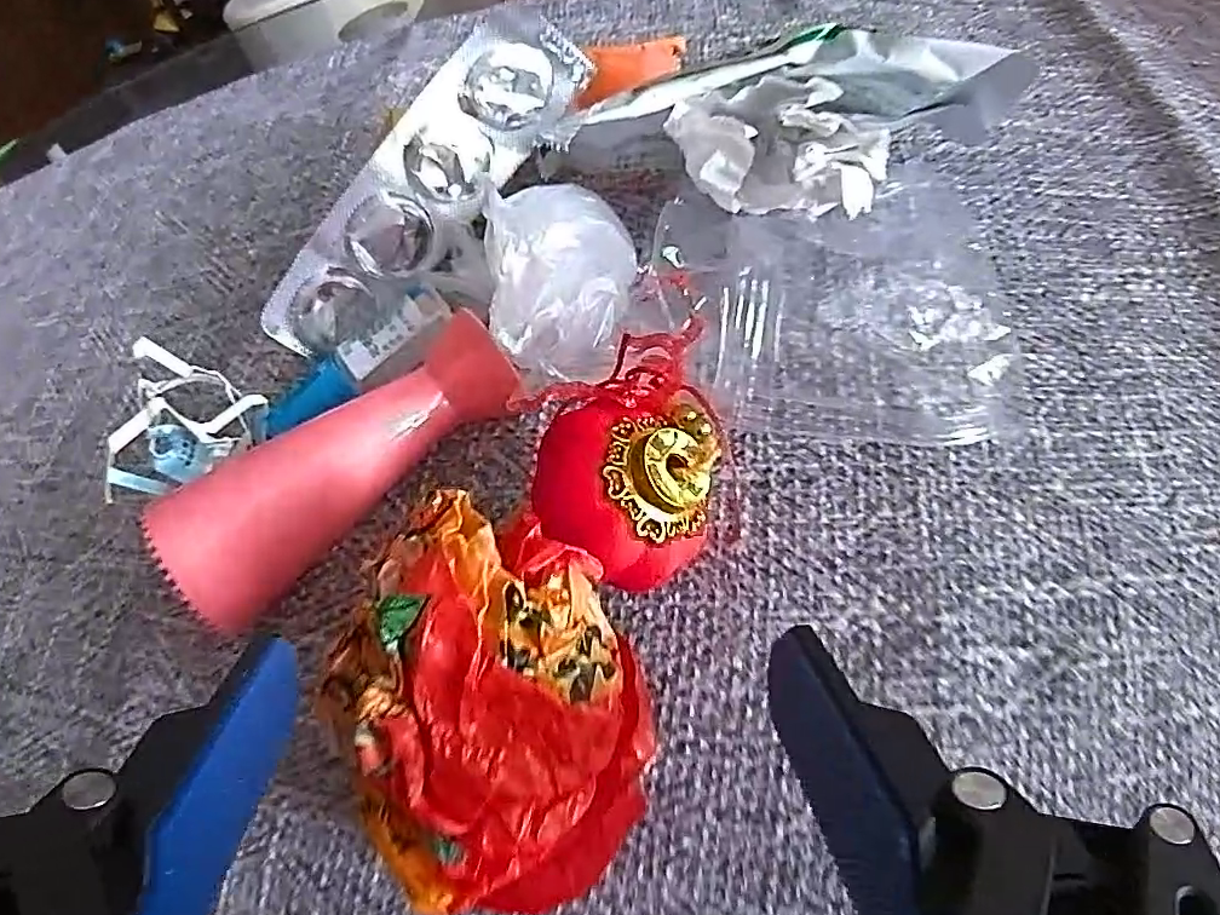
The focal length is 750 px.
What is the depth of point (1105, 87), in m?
0.179
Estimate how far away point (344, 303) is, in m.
0.190
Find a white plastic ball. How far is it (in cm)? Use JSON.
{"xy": [560, 274], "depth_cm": 16.0}
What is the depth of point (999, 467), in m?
0.134
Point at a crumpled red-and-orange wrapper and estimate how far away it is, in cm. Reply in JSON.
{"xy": [494, 734], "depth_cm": 10.6}
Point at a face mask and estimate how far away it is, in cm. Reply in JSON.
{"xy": [179, 431], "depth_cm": 17.0}
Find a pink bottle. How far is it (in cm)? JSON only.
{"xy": [337, 491], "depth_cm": 15.7}
